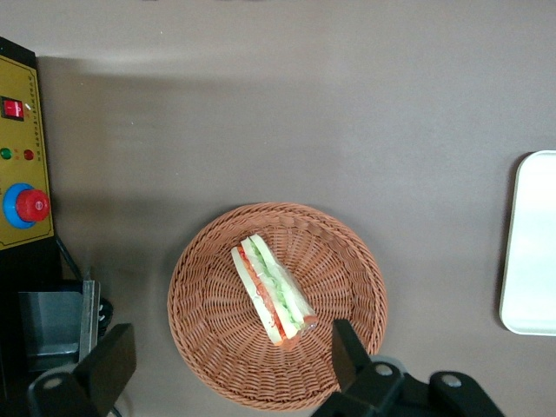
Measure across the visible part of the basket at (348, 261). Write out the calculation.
Physical size: about 29.0 cm
Opposite edges: (199, 378), (351, 230)
Size in the image = sqrt((351 - 199)^2 + (378 - 230)^2) = 212 px
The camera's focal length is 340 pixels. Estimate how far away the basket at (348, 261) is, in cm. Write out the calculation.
Depth = focal length * physical size / size in the image = 340 * 29.0 / 212 = 46.5 cm
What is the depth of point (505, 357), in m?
0.502
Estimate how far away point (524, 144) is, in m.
0.464
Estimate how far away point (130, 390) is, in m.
0.528
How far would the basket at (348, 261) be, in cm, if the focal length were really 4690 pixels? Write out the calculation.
Depth = focal length * physical size / size in the image = 4690 * 29.0 / 212 = 641.6 cm
